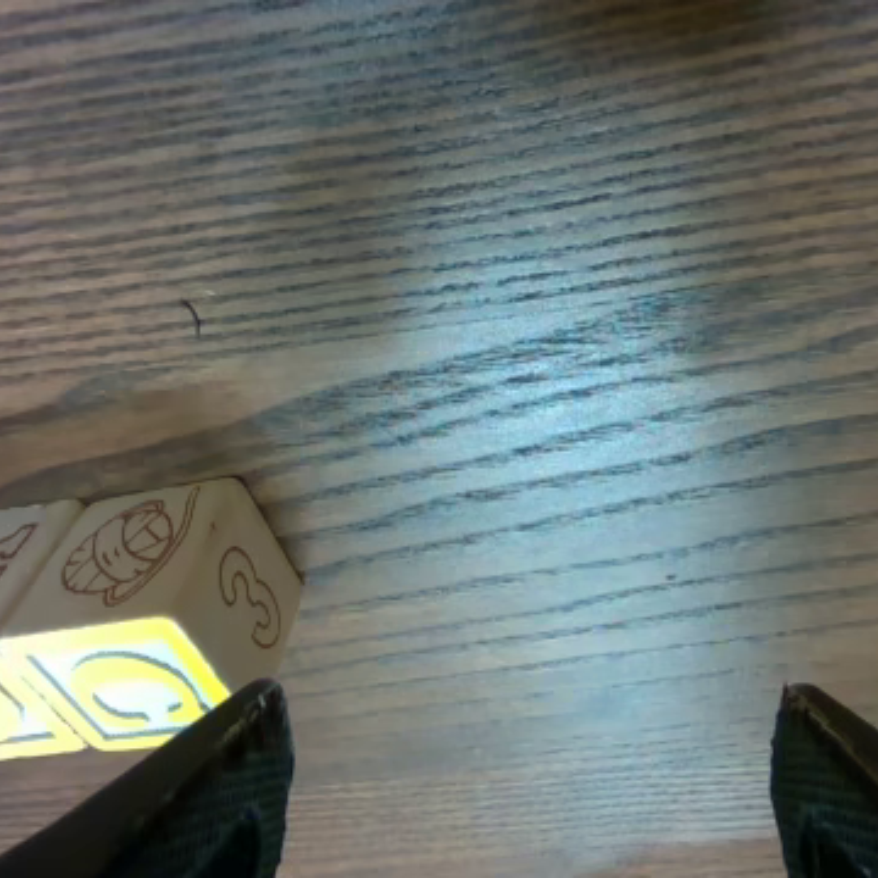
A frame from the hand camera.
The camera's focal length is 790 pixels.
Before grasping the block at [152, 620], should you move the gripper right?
Nope

